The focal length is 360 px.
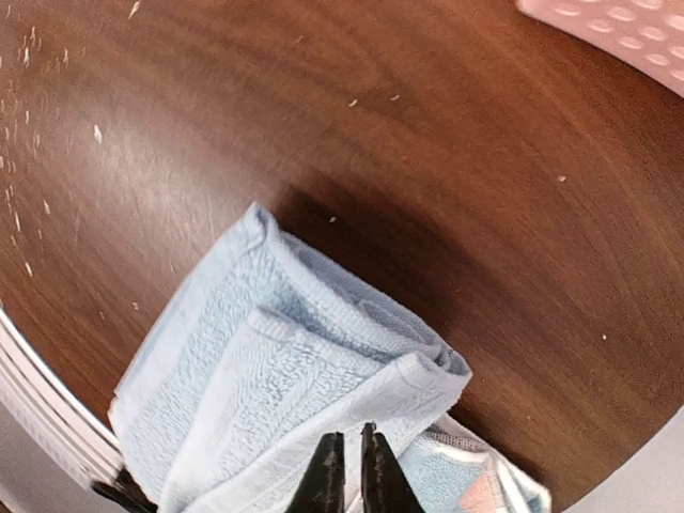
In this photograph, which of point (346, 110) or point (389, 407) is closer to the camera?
point (389, 407)

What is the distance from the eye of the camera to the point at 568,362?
0.486 ft

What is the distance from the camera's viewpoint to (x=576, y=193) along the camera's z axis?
0.429ft

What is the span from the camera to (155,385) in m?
0.135

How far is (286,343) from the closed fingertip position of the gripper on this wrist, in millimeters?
36

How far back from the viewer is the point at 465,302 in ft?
0.486

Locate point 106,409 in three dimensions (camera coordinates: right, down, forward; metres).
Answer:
(-0.168, 0.108, 0.198)

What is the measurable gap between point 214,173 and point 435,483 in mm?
171

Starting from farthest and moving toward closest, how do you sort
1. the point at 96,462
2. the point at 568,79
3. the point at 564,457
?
the point at 96,462, the point at 564,457, the point at 568,79

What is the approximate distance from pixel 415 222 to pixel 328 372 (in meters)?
0.072

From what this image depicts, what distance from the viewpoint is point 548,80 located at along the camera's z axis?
0.121 m

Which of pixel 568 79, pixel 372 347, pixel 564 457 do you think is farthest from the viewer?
pixel 564 457

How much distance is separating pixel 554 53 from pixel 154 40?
182 mm

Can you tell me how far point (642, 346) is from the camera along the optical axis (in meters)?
0.141

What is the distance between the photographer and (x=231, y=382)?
0.355ft

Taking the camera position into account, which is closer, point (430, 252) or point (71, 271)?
point (430, 252)

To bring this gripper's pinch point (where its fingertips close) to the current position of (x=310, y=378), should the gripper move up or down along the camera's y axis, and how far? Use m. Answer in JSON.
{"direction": "up", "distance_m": 0.019}

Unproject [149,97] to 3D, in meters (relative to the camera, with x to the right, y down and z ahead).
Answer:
(-0.095, -0.075, 0.144)

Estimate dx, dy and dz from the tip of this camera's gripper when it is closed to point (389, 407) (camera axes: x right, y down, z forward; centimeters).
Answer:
(1.1, -1.0, 0.7)

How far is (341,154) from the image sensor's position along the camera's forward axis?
0.460 ft

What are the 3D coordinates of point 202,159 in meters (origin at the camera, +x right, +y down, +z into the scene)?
(-0.064, -0.042, 0.148)

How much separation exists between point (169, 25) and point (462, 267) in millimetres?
176

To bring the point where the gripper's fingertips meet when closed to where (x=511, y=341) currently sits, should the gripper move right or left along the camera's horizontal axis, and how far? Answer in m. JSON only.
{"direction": "right", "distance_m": 0.072}

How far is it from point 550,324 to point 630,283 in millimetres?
46

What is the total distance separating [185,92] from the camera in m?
0.142

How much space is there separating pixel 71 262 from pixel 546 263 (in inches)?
9.92

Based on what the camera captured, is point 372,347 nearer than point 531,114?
Yes
